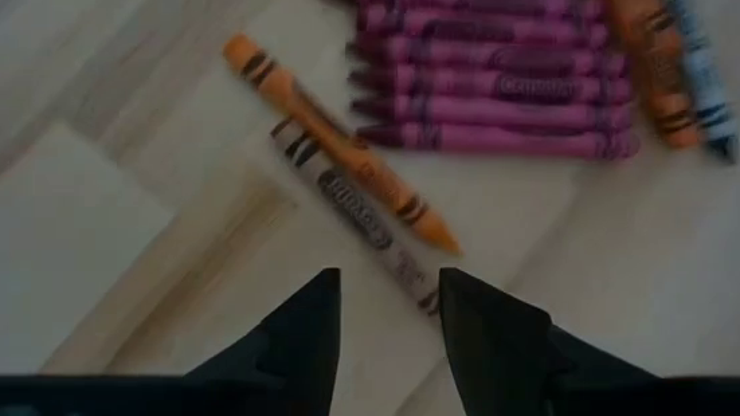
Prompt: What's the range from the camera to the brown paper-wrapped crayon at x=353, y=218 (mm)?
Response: Its depth is about 132 mm.

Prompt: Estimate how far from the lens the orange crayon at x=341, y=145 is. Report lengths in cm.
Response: Roughly 12.8 cm from the viewpoint.

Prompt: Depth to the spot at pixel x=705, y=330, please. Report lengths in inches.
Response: 6.4 in.

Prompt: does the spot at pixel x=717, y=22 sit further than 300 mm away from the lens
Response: No.

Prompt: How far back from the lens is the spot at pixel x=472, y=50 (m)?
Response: About 0.134 m.

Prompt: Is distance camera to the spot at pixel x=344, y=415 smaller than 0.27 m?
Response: Yes.

